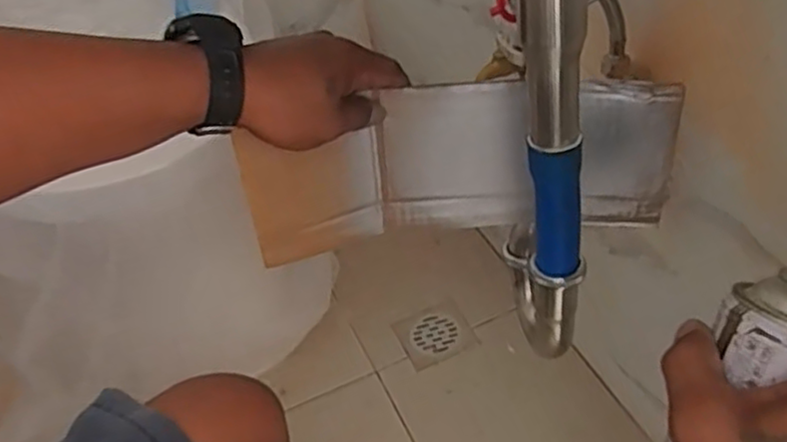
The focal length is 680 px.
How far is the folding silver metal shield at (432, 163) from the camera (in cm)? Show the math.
Edges: (244, 186), (677, 139)
Actual size ≈ 33.0 cm
Apparent size = sqrt((677 - 244)^2 + (186 - 139)^2) = 436 px
Distance from the camera = focal length * actual size / apparent size = 680 * 33.0 / 436 = 51.5 cm
